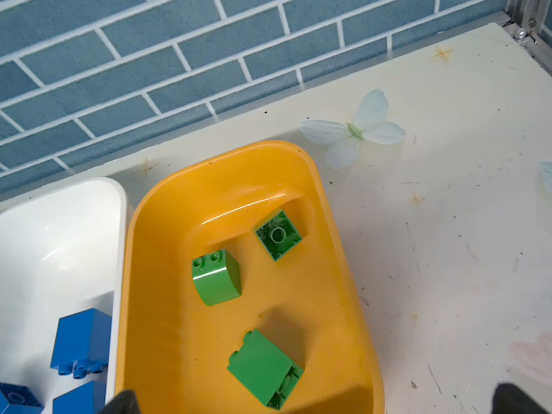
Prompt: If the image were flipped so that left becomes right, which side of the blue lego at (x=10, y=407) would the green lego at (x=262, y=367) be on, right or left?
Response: left

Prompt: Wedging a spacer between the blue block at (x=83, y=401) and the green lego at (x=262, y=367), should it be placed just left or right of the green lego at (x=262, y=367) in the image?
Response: left

